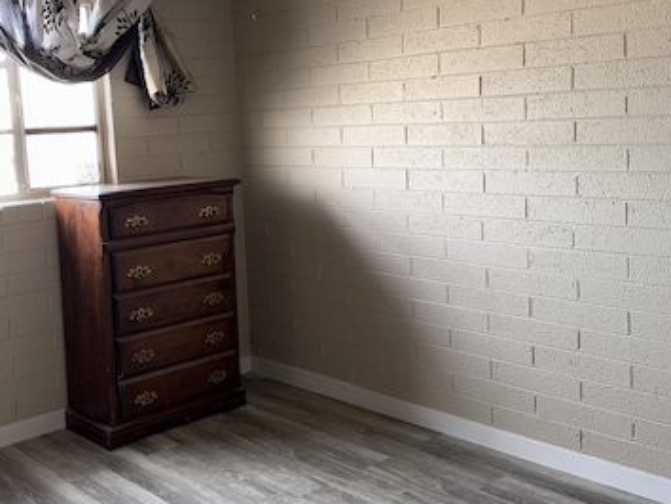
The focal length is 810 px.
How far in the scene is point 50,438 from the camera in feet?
12.3

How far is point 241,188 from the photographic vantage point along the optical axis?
4580mm

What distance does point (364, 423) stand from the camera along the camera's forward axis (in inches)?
152

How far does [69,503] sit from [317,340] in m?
1.60

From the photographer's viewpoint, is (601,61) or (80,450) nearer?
(601,61)

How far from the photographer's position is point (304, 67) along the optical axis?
407 cm

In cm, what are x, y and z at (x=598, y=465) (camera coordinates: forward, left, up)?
(321, -97, -79)

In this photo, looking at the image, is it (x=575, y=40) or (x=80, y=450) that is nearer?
(x=575, y=40)

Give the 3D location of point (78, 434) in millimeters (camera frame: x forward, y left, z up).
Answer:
(3769, 1222, -872)

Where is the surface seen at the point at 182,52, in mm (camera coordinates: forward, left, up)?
(4222, 819, 1076)

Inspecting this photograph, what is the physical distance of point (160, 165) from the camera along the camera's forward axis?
420cm

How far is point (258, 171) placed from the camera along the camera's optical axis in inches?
175

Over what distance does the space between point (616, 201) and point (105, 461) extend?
232 centimetres

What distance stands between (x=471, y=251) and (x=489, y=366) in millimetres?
487

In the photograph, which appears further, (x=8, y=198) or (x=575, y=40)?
(x=8, y=198)

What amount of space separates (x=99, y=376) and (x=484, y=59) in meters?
2.16

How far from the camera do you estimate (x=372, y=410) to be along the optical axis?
4018mm

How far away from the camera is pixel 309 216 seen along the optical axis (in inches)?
165

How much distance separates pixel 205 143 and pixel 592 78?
216cm

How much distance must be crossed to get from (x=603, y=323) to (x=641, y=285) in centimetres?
21

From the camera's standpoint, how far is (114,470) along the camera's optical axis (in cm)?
337
